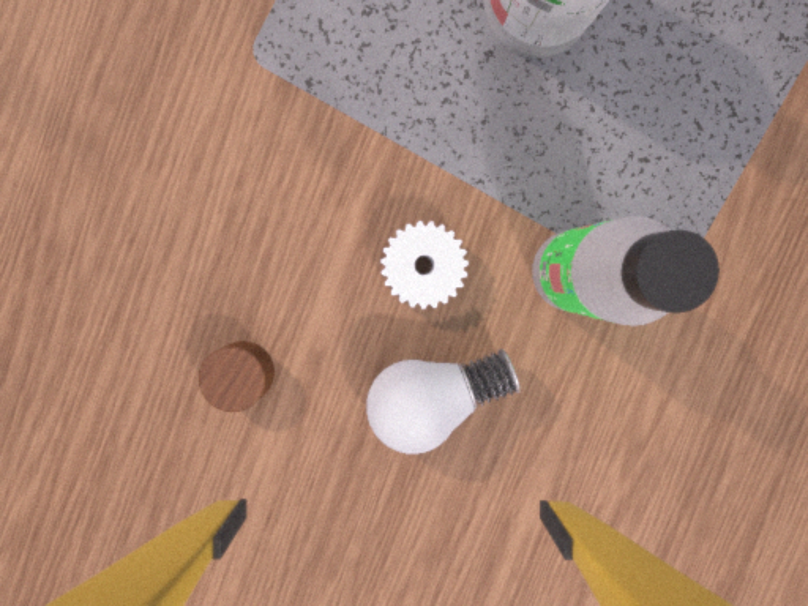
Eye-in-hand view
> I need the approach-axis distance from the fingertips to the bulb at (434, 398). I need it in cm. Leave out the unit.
10.2
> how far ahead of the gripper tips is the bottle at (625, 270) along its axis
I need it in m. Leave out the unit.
0.043
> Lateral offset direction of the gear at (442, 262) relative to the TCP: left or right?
right
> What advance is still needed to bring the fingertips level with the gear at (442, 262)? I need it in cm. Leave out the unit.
12.4
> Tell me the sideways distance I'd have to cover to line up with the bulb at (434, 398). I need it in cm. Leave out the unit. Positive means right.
2.0
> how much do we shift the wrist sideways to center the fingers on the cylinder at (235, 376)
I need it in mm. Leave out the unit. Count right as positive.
-85
